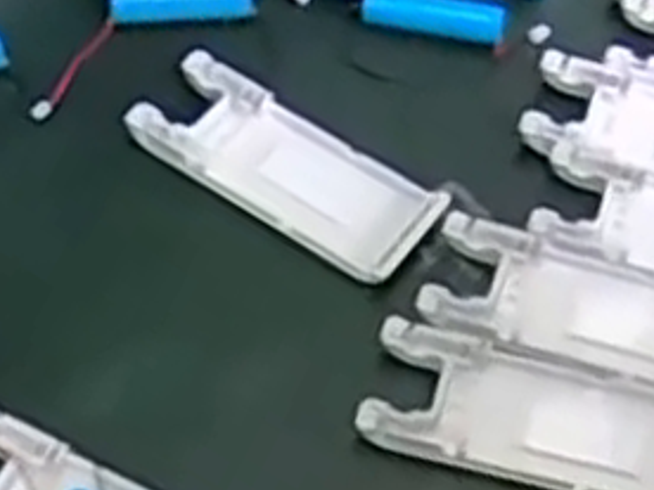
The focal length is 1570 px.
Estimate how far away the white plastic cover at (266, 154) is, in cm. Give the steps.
Edge pixels: (137, 103), (405, 260)
Actual size ≈ 10.1 cm
Size in pixels = √((405 − 137)² + (260 − 103)²) = 311 px
Distance from the camera = focal length × actual size / size in pixels = 1570 × 10.1 / 311 = 51.0 cm
